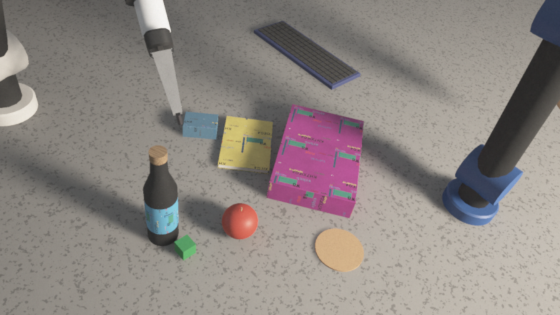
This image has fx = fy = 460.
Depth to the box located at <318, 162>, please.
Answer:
1040 mm.
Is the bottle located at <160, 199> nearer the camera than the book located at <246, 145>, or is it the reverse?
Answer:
The bottle.
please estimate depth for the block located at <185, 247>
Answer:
865 mm.
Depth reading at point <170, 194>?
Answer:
802 mm.
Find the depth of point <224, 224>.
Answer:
899 mm.
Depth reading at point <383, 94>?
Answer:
1360 mm.
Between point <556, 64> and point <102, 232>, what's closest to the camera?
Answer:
Point <556, 64>.
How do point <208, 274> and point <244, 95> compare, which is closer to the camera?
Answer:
Point <208, 274>.
